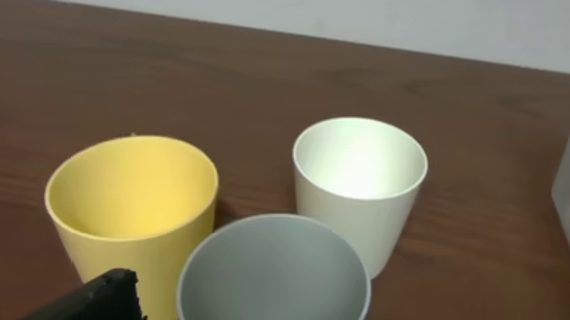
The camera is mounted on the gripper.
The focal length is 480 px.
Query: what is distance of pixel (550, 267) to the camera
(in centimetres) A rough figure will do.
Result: 31 cm or so.
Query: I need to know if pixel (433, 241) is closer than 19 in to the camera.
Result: yes
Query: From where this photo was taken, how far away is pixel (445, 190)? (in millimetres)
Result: Depth: 376 mm.
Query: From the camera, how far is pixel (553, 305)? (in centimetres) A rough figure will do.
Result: Pixel (553, 305) sits about 29 cm away.
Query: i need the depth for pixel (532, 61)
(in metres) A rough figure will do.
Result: About 0.56 m from the camera.
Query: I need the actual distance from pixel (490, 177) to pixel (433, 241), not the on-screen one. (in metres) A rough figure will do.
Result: My estimate is 0.10 m.
